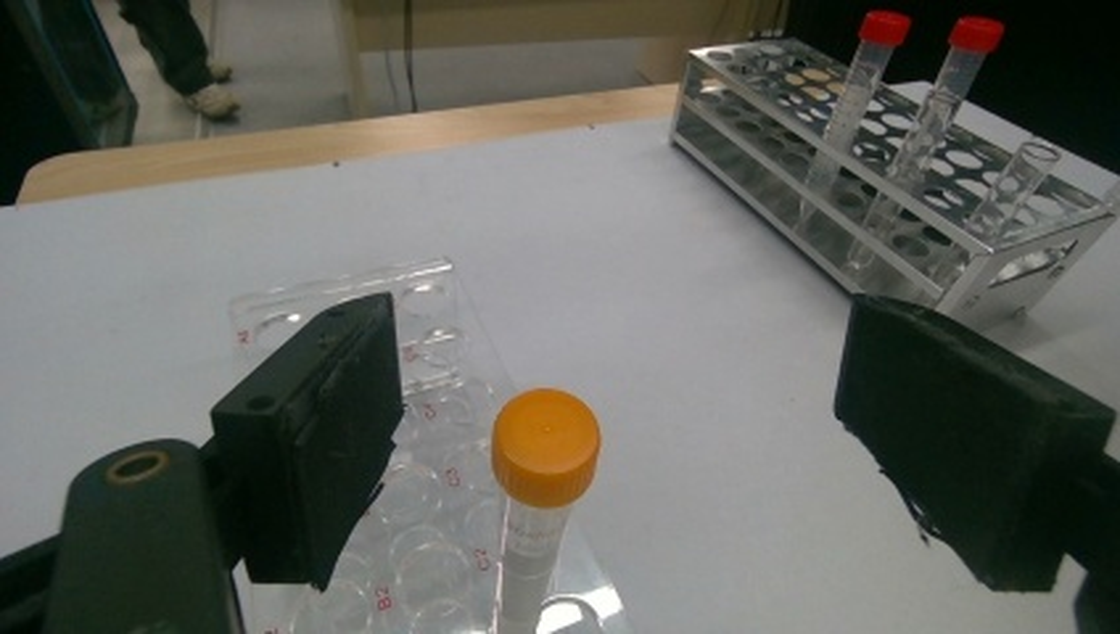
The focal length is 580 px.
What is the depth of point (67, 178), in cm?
39.3
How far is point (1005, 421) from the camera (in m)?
0.068
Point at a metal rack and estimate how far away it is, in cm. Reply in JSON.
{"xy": [759, 85], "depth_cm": 37.1}
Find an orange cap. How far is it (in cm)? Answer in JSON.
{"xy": [545, 426], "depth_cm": 11.0}
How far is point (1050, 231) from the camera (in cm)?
27.0
